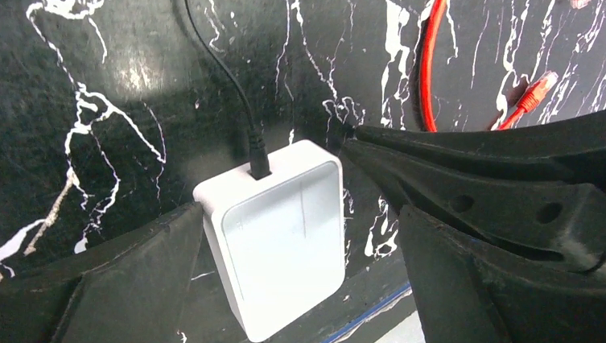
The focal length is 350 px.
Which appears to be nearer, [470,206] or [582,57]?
[470,206]

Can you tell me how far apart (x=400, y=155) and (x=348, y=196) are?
6.7 centimetres

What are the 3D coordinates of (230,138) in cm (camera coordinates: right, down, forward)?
(-3.2, -1.5, 15.6)

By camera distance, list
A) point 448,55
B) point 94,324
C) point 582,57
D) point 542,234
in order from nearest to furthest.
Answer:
point 94,324 → point 542,234 → point 448,55 → point 582,57

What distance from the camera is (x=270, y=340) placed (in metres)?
0.251

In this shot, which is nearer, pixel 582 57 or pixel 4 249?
pixel 4 249

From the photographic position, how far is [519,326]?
0.219ft

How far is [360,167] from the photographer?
183 mm

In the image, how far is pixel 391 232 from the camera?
28.0 cm

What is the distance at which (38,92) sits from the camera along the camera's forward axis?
4.26 inches

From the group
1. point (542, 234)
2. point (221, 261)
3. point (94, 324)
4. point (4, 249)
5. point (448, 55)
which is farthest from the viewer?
point (448, 55)

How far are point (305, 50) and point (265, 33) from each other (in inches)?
0.89

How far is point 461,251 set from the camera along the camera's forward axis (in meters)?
0.092

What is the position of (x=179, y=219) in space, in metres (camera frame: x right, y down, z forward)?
(-0.044, 0.017, 0.124)

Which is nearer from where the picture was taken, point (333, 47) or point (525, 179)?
point (525, 179)

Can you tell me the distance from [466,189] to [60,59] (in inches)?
5.83

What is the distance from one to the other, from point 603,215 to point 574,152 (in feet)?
0.083

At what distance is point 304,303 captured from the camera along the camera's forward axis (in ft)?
0.670

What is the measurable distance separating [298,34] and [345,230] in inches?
5.42

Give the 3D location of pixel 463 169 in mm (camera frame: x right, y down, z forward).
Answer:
(71, -1, 154)

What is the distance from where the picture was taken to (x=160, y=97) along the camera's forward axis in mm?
131

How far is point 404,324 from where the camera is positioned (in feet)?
1.271

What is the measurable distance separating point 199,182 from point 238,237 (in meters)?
0.031
